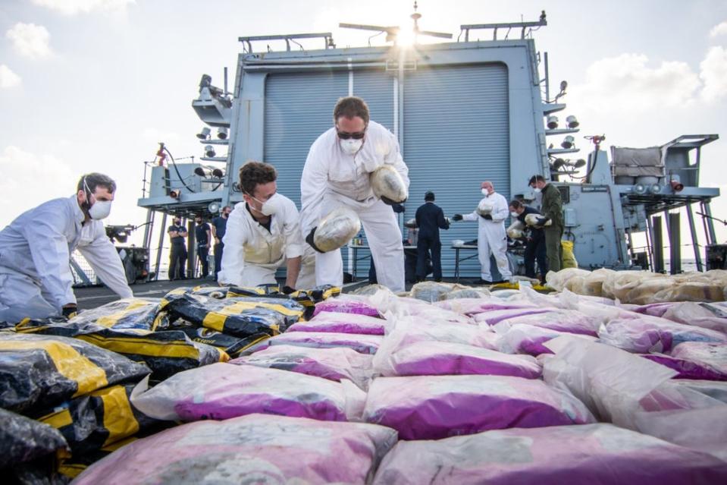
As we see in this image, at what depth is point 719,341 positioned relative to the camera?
1278 mm

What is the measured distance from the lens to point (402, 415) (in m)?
0.78

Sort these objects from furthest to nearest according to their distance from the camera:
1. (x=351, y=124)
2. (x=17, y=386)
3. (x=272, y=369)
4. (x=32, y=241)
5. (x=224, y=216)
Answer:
(x=224, y=216)
(x=351, y=124)
(x=32, y=241)
(x=272, y=369)
(x=17, y=386)

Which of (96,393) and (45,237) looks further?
(45,237)

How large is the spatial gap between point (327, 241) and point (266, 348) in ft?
5.70

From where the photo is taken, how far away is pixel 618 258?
8.91 metres

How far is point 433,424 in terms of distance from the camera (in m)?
0.76

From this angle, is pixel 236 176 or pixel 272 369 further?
pixel 236 176

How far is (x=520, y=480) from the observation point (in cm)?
55

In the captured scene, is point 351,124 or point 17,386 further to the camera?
point 351,124

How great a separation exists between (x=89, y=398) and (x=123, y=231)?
10500 mm

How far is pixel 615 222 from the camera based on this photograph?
29.7 ft

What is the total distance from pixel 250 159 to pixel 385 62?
3.69m

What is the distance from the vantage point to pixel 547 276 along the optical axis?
391 cm

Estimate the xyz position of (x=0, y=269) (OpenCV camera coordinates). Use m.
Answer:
(-2.24, 0.17, 2.60)

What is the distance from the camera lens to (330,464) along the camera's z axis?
1.98ft

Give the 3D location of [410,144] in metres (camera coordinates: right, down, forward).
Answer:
(1.06, -2.20, 9.48)

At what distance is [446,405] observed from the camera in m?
0.77

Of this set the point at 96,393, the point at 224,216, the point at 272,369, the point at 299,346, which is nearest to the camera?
the point at 96,393

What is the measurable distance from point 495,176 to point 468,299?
7.50 metres

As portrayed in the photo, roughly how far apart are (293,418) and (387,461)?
7.6 inches

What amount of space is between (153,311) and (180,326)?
5.2 inches

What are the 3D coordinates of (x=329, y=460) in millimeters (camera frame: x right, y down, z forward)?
(-49, 315, 610)
